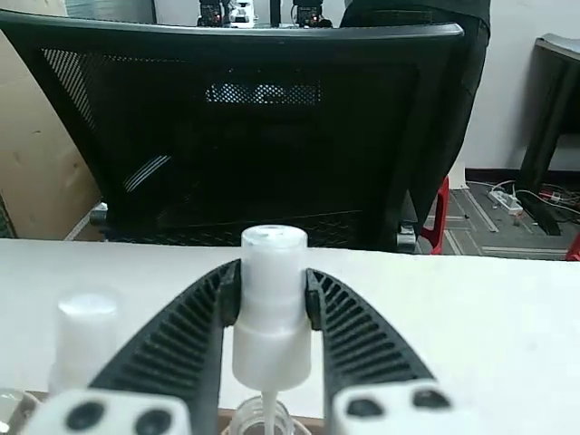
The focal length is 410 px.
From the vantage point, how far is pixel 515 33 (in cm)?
169.6

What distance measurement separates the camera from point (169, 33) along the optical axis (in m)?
0.355

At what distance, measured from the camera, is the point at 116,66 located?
414 millimetres

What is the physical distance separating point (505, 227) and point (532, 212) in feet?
0.697

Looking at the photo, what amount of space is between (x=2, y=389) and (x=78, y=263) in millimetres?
125

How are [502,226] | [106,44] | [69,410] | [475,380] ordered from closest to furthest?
1. [69,410]
2. [475,380]
3. [106,44]
4. [502,226]

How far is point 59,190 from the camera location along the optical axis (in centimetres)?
101.9

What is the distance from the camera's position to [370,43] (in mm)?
340

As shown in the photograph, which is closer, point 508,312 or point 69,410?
point 69,410

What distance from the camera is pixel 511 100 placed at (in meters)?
1.807

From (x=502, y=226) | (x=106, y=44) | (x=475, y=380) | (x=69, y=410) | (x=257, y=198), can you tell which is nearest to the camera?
(x=69, y=410)

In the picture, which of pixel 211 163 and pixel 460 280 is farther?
pixel 211 163

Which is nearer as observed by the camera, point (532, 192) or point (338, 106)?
point (338, 106)

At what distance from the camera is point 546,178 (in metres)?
1.922

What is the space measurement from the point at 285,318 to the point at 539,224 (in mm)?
1809

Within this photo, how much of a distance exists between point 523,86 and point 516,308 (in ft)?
5.840

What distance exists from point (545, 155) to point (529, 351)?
1.800 metres

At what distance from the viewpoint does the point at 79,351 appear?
0.285m

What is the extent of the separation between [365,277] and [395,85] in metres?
0.188

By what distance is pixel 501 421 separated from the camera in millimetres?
248

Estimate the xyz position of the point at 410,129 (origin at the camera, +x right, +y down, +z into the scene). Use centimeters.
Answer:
(11.9, -9.4, 43.4)

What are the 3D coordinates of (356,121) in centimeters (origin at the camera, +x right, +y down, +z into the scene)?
(6.3, -10.2, 43.3)

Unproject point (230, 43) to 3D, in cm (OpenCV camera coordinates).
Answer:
(-5.9, -15.3, 36.0)
